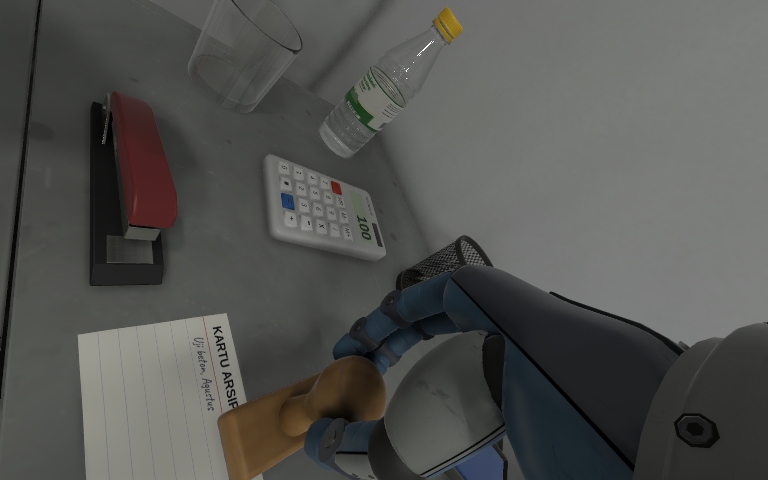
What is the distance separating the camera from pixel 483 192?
1.510ft

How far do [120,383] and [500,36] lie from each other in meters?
0.573

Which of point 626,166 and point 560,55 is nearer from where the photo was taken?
point 626,166

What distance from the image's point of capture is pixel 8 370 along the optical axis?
13.9 centimetres

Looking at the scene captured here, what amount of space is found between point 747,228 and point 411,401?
0.405 m

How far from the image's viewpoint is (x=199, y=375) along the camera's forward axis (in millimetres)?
189

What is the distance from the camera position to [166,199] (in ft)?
0.560

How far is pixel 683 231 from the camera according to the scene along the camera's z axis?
1.063 feet

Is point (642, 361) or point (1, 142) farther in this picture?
point (1, 142)

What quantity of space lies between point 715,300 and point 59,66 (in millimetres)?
589

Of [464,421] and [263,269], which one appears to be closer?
[464,421]

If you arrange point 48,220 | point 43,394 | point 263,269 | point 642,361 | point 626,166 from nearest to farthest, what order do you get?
1. point 642,361
2. point 43,394
3. point 48,220
4. point 263,269
5. point 626,166

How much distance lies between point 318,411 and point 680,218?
1.313 feet

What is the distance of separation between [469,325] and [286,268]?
0.218 meters

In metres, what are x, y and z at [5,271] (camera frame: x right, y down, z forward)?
(-0.187, 0.016, 0.155)

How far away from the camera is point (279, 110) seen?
1.310ft

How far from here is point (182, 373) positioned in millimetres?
184

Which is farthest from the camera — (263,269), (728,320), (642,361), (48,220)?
(728,320)

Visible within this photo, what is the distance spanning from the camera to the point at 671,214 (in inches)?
13.03

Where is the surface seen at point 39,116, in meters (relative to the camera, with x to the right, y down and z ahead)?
(-0.217, -0.078, 0.198)

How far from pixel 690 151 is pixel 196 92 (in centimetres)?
50.6

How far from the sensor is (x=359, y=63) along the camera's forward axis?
0.649 metres

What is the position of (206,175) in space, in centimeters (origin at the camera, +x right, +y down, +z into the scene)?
(-15.1, -5.5, 26.8)
